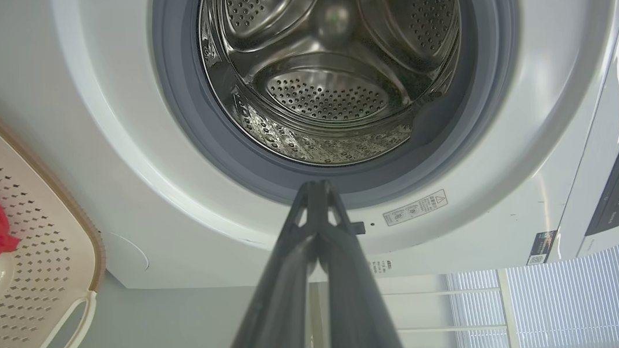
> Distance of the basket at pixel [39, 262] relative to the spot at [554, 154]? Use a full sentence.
The actual distance between the spot at [554, 154] and the basket at pixel [39, 262] is close to 659 mm.
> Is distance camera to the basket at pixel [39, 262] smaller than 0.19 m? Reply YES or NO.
NO.
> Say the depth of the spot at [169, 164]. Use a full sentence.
In this image, the depth of the spot at [169, 164] is roughly 377 mm.
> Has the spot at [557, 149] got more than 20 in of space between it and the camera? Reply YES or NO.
NO.
